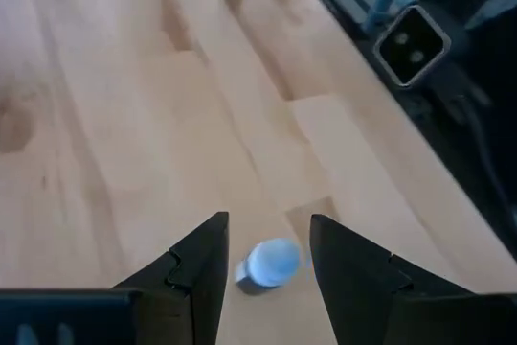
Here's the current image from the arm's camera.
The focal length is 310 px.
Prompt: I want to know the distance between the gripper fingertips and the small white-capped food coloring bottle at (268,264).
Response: It measures 1.6 cm.

